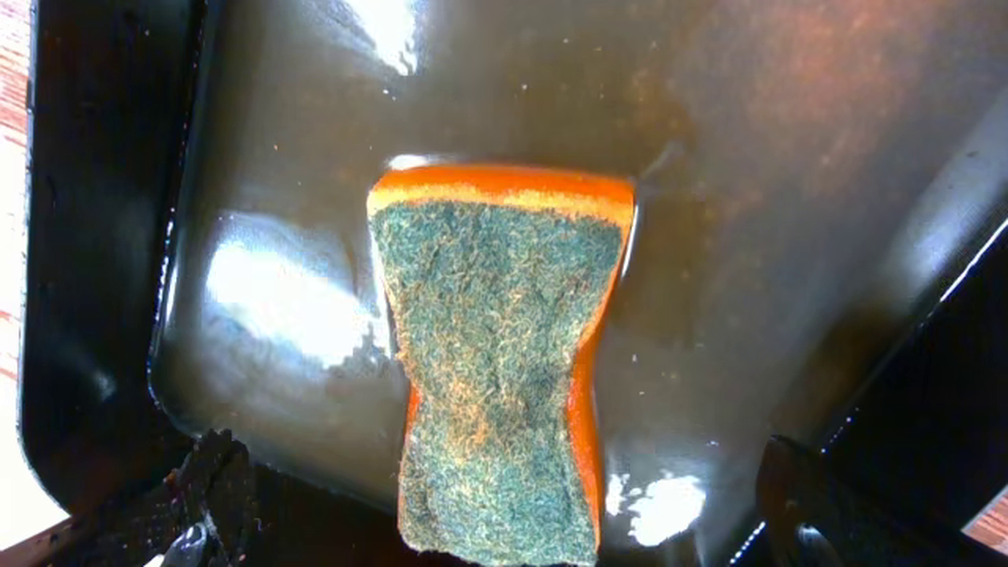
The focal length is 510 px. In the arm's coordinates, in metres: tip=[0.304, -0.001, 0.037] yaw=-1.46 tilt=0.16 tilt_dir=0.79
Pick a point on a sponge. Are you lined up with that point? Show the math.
Sponge: at (501, 237)
Going straight down, the gripper lands at: (508, 407)
Error right in the image ≈ -0.002 m
Error up in the image ≈ 0.038 m
Image right, in the arm's axes = (cos(yaw), sin(yaw)) = (cos(-1.46), sin(-1.46)) = (0.111, -0.994)
Image up, in the arm's axes = (-sin(yaw), cos(yaw)) = (0.994, 0.111)
Move = error right × image right + error up × image up = -0.002 × (0.111, -0.994) + 0.038 × (0.994, 0.111) = (0.038, 0.006) m
Goal = tip + move = (0.304, -0.001) + (0.038, 0.006) = (0.342, 0.005) m
Length of the move = √(0.038² + 0.006²) = 0.038 m
Lined up (within 0.02 m)? 0.038 ≥ 0.02, so no
